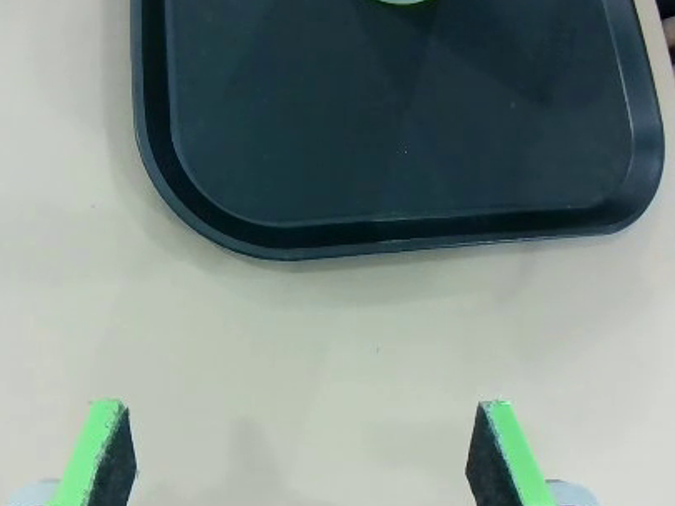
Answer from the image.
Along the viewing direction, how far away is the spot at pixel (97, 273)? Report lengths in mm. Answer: approx. 230 millimetres
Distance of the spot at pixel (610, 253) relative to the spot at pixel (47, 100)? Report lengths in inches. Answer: approx. 11.3 inches
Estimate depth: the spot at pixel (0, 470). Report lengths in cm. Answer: approx. 21.1 centimetres
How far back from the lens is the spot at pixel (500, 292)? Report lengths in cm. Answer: approx. 28.1 centimetres
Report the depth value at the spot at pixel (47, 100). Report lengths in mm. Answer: approx. 228 millimetres
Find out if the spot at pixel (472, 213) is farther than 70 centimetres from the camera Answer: no
